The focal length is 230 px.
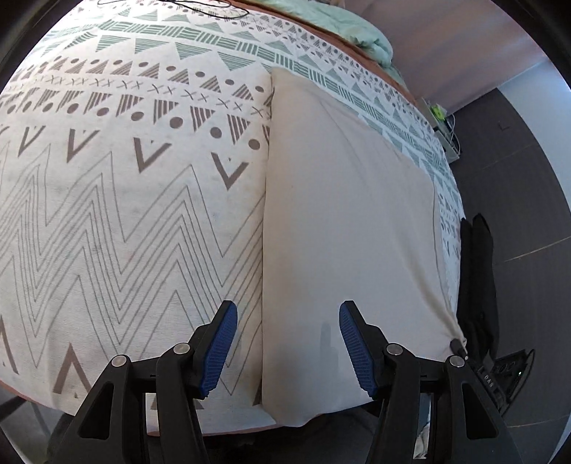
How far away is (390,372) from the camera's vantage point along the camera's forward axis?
2.48 inches

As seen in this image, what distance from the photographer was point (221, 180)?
0.199m

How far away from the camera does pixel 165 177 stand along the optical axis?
0.172 meters

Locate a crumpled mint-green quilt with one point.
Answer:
(354,25)

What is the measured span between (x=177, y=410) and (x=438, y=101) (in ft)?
6.822

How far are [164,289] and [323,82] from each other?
18.55 inches

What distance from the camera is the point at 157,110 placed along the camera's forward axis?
18.6 cm

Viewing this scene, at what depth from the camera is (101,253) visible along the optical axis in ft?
0.409

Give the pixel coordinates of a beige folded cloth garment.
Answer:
(343, 219)

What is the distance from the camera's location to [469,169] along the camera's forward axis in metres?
1.212

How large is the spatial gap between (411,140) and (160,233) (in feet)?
2.208

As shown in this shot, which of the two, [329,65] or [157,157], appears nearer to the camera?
[157,157]

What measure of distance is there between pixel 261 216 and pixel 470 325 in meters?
0.509

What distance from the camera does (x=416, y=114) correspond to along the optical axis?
69.9 centimetres

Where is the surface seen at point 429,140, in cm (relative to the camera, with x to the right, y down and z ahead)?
(53.5, -35.2, 66.8)

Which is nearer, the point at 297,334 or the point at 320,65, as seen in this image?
the point at 297,334

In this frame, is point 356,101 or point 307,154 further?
point 356,101

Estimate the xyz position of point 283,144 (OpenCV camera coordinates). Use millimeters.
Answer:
(-2, -93, 226)

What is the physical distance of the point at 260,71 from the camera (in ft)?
0.981
